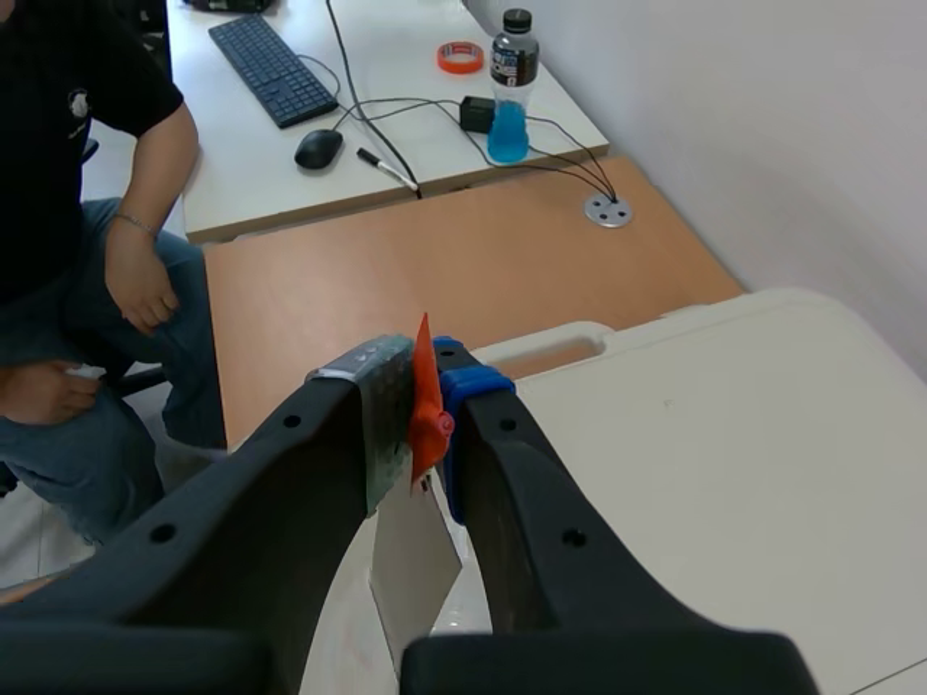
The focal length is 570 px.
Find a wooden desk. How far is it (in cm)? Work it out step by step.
Location: (478, 268)
Endpoints: (216, 347), (674, 211)
Span in pixels = sqrt((674 - 216)**2 + (347 - 211)**2) = 478 px
Real span ~ 68.7 cm
Depth = focal length * real span / span in pixels = 570 * 68.7 / 478 = 81.9 cm
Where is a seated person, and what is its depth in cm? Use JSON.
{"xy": [41, 159], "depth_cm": 74.2}
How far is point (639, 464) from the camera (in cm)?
39.5
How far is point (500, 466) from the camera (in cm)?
8.0
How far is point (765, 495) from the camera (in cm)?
38.1
